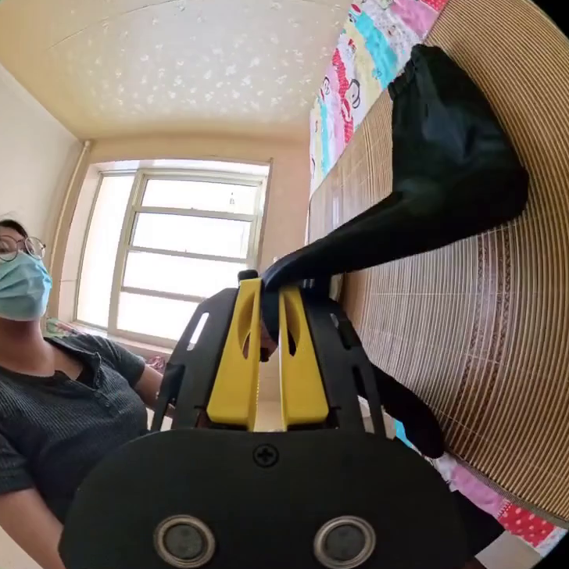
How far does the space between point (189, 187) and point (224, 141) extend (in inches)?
23.81

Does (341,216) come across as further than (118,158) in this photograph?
No

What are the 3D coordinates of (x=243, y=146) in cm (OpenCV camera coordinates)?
(-36.8, -130.5, 182.0)

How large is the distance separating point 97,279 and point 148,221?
0.894 metres

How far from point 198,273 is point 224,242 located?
397 millimetres

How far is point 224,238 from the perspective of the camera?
204.8cm

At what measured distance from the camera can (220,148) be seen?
180.5 cm

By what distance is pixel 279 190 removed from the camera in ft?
6.034

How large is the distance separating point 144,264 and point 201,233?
68.7 cm

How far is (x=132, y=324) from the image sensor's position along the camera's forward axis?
191.5 cm

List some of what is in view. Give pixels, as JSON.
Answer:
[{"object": "mat", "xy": [562, 295]}, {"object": "window", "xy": [179, 248]}, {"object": "person", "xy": [46, 404]}]

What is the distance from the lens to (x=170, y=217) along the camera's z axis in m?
2.006

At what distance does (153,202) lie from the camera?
1.999 m

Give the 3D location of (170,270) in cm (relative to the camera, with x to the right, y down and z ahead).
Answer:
(-111.8, -13.8, 198.1)

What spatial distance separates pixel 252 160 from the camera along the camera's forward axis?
183.2cm

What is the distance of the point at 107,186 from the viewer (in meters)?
1.930
